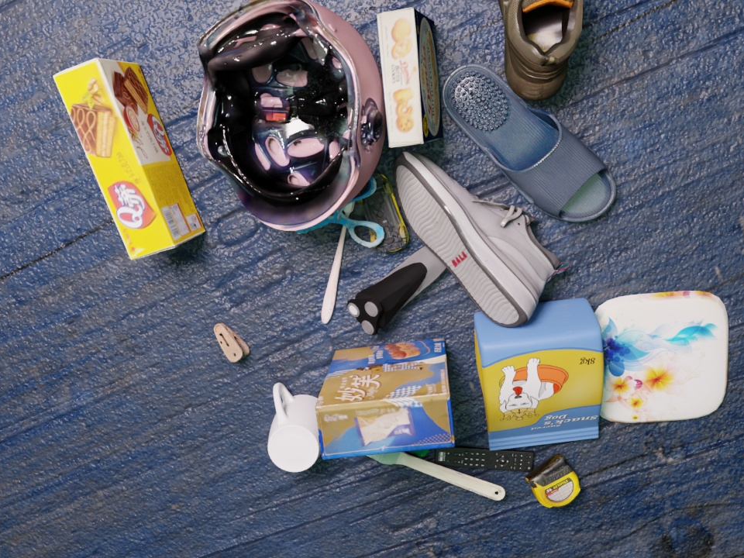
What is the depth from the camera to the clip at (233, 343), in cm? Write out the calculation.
Edges: (217, 323), (241, 359)
Real size across the line of sight ≈ 5.9 cm
Size in the image = sqrt((241 - 217)^2 + (359 - 323)^2) = 43 px
Focal length ≈ 710 px
Depth = focal length * real size / size in the image = 710 * 5.9 / 43 = 97.4 cm
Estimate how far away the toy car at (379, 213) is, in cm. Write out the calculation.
Edges: (374, 174), (401, 250)
Real size across the line of sight ≈ 10.5 cm
Size in the image = sqrt((401 - 374)^2 + (250 - 174)^2) = 81 px
Depth = focal length * real size / size in the image = 710 * 10.5 / 81 = 92.0 cm
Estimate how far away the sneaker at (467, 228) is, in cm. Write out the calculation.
Edges: (401, 153), (536, 307)
Real size across the line of sight ≈ 25.9 cm
Size in the image = sqrt((536 - 401)^2 + (307 - 153)^2) = 205 px
Depth = focal length * real size / size in the image = 710 * 25.9 / 205 = 89.7 cm
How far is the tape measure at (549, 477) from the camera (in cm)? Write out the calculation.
Edges: (540, 464), (568, 504)
Real size across the line of sight ≈ 6.8 cm
Size in the image = sqrt((568 - 540)^2 + (504 - 464)^2) = 49 px
Depth = focal length * real size / size in the image = 710 * 6.8 / 49 = 98.5 cm
